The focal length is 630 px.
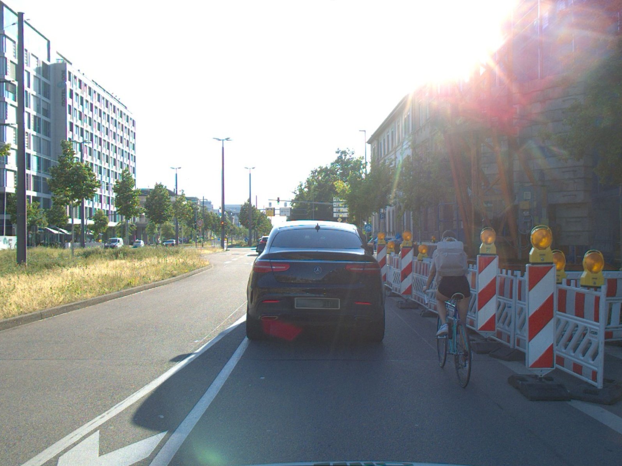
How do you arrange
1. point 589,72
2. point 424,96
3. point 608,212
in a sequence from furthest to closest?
point 424,96 > point 608,212 > point 589,72

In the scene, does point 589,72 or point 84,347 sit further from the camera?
point 589,72

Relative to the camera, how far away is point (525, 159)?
15.9 m

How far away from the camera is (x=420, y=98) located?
156ft

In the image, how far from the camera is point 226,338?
9398 mm

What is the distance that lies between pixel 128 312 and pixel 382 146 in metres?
55.1

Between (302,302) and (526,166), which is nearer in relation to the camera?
(302,302)

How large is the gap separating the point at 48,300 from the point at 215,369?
630 centimetres

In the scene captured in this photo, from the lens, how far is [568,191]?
1492 cm

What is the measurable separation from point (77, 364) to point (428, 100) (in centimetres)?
4029

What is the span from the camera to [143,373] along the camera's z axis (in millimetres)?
6996

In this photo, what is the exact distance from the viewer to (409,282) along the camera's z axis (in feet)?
46.5

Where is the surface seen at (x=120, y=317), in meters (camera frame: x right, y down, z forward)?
(-3.49, 1.48, 11.61)

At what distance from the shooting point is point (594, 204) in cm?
1729

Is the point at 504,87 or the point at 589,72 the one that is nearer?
the point at 589,72

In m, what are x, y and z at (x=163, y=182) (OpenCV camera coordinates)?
(-11.62, -3.79, 49.65)

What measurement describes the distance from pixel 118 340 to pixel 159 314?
3077 millimetres

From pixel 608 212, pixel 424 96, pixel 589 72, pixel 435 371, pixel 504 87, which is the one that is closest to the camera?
pixel 435 371

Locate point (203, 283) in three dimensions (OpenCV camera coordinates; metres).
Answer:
(-3.46, 1.55, 20.42)

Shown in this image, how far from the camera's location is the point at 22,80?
80.1 ft

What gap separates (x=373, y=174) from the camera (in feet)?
134

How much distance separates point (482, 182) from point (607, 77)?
18.7ft

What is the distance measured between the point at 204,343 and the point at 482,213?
8012 mm
